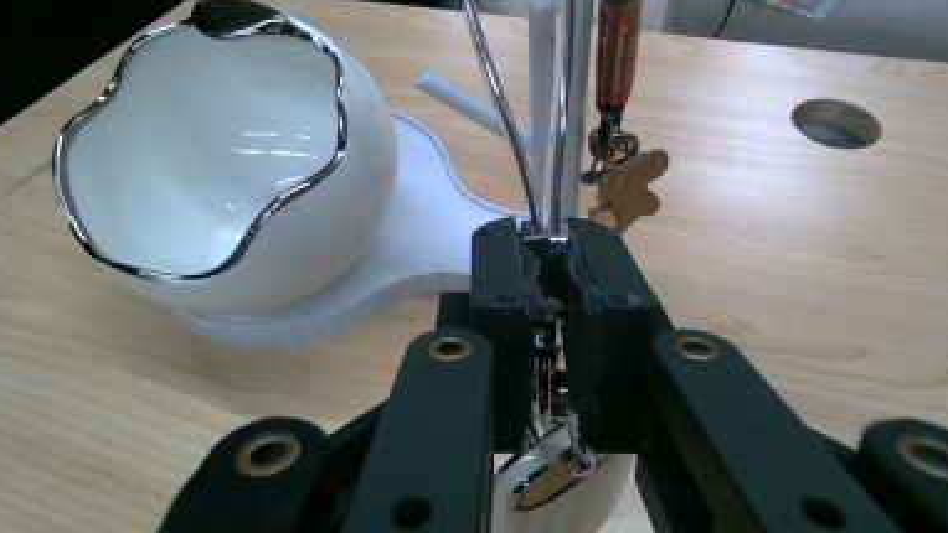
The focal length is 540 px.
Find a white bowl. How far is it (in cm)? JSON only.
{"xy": [227, 154], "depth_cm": 26.8}
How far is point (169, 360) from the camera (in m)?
0.248
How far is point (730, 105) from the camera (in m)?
0.343
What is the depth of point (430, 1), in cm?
147.9
